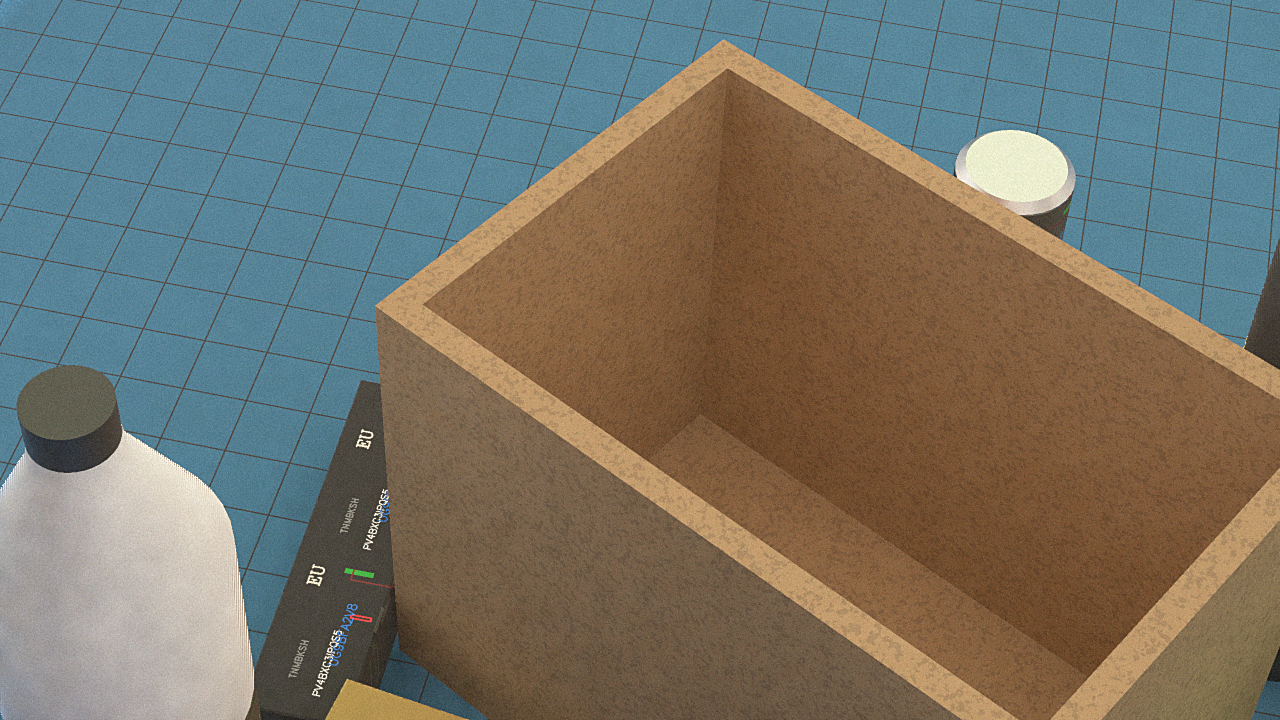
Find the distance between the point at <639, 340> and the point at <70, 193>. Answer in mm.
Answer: 346 mm
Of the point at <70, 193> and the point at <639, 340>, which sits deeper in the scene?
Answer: the point at <70, 193>
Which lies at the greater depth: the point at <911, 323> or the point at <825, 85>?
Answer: the point at <825, 85>
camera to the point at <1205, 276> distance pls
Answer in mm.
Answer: 1246 mm
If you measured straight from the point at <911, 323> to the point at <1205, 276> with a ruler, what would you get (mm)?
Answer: 281 mm
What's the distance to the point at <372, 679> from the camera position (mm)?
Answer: 1051 mm
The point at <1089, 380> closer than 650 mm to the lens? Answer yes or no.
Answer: no
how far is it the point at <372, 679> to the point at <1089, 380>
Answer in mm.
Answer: 323 mm
